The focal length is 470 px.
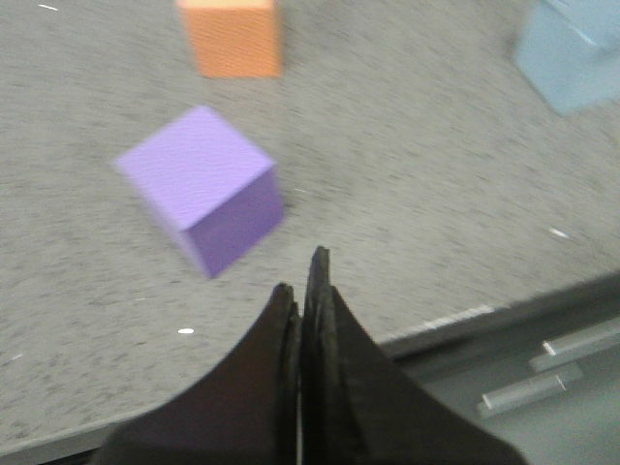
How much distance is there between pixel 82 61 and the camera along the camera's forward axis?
0.384 meters

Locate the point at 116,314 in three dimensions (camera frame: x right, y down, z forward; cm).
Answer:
(-10.9, 5.8, 26.8)

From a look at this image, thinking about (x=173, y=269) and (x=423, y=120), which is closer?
(x=173, y=269)

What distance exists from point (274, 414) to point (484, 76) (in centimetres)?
35.0

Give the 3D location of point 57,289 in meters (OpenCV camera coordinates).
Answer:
(-0.147, 0.045, 0.278)

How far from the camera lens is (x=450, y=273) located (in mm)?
276

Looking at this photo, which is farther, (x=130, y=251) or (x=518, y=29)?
(x=518, y=29)

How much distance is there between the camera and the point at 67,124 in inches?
13.72

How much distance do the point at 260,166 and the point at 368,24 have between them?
21.3 cm

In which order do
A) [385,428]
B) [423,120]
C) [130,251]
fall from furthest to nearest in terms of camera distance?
[423,120] → [130,251] → [385,428]

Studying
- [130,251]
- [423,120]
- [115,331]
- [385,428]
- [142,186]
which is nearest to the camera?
[385,428]

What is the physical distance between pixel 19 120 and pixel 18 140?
2.0 cm

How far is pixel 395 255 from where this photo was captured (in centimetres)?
28.3

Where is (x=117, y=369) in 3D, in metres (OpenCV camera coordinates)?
(-0.102, 0.083, 0.252)

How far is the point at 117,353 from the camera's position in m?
0.257

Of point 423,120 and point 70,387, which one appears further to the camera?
point 423,120

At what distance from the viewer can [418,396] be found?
0.236 ft

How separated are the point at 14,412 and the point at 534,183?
32.4cm

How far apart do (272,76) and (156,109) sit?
9.1 cm

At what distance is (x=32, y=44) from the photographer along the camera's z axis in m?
0.398

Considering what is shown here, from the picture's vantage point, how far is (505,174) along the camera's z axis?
1.022ft

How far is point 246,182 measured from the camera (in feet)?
0.792

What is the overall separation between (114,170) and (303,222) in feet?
0.445
